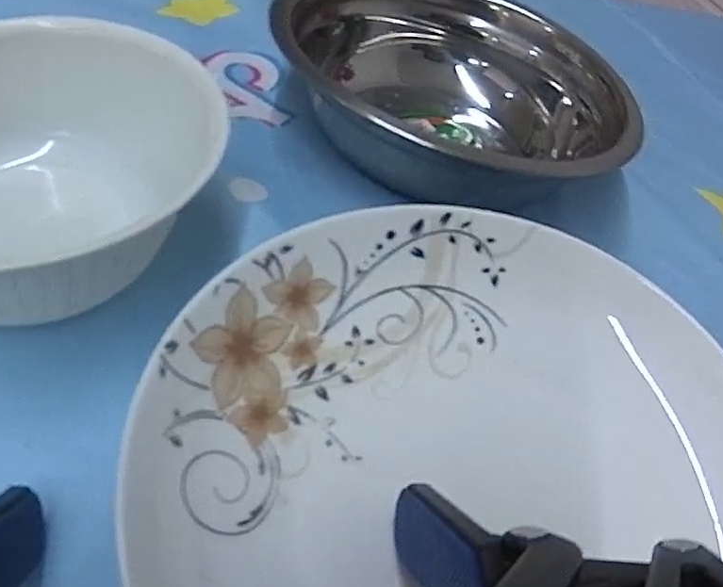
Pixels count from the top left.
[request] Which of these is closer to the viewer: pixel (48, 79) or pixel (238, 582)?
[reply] Pixel (238, 582).
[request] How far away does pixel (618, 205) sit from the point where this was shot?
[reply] About 0.280 meters.
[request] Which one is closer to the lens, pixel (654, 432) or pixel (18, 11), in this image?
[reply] Pixel (654, 432).
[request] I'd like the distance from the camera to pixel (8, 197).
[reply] About 0.204 meters.
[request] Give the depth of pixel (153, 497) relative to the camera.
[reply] About 0.130 meters.
